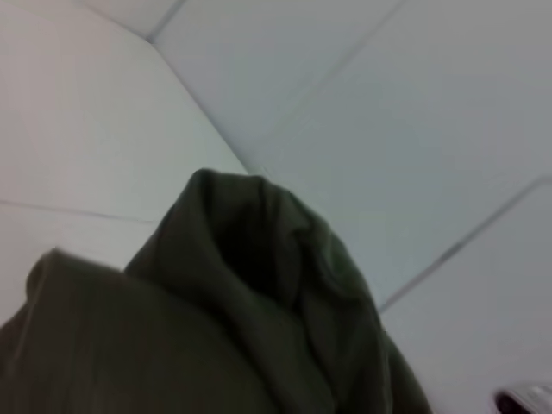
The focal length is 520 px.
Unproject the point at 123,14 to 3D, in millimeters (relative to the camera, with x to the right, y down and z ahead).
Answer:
(-296, -397, 1071)

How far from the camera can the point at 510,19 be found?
2.700ft

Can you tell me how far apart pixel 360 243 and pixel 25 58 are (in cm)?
57.5

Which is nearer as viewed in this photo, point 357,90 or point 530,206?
point 530,206

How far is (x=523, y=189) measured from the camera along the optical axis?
2.593ft

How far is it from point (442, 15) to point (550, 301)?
1.580ft

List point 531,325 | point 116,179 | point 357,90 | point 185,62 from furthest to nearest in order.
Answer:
point 185,62, point 357,90, point 531,325, point 116,179

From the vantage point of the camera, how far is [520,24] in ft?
2.67

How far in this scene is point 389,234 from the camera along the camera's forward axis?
88.0 cm

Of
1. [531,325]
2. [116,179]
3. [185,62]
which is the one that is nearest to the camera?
[116,179]

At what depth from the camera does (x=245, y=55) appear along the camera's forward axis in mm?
1053

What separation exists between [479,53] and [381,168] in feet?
0.77

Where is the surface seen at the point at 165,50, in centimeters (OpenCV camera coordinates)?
(-22.9, -34.9, 115.2)

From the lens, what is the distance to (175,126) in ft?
2.96

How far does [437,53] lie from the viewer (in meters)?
0.87

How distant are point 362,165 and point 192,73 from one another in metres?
0.43

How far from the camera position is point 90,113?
2.293ft

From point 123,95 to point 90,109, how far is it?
0.13m

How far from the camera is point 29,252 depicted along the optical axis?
1.391 ft

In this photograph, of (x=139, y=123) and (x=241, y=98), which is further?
(x=241, y=98)

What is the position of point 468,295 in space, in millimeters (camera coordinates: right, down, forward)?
(305, 131, 814)

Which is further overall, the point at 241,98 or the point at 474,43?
the point at 241,98

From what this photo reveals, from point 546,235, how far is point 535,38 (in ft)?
0.98
